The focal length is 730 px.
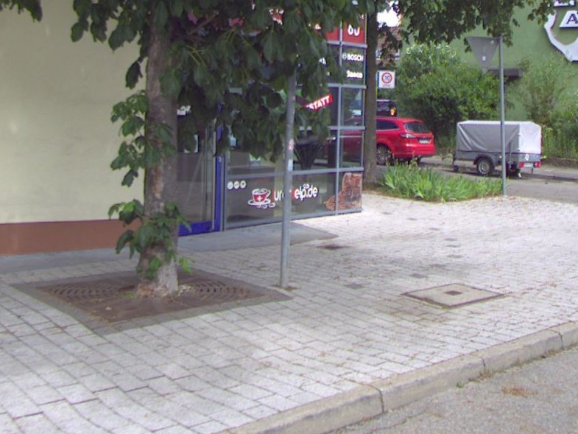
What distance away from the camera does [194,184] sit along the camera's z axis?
41.9 ft

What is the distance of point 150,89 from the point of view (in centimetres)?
615

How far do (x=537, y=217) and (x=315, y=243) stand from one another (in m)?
4.51

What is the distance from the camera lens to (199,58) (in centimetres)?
593

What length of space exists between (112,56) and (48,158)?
1.34 metres

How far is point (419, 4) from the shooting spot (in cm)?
1415

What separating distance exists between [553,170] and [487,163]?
6.76 feet

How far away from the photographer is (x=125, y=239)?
20.8ft

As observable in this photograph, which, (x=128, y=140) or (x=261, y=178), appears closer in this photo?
(x=128, y=140)

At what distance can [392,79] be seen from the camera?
2560cm

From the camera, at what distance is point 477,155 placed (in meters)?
21.1

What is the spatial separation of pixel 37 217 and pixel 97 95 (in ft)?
4.83

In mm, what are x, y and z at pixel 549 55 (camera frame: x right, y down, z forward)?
(9147, -5437, 25190)

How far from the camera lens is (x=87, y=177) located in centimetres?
837

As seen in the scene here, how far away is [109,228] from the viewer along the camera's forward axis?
860cm

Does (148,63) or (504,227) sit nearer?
(148,63)

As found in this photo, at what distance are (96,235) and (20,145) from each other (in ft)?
4.43

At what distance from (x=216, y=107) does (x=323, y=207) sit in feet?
18.0

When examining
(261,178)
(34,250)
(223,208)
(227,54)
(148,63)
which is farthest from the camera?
(223,208)

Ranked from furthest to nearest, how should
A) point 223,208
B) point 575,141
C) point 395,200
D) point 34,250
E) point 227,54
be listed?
point 575,141
point 395,200
point 223,208
point 34,250
point 227,54

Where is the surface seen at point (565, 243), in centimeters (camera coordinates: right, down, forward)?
(368, 33, 988)

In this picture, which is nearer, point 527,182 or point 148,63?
point 148,63

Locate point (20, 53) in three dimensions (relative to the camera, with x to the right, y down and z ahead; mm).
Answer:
(-2863, -1678, 7658)
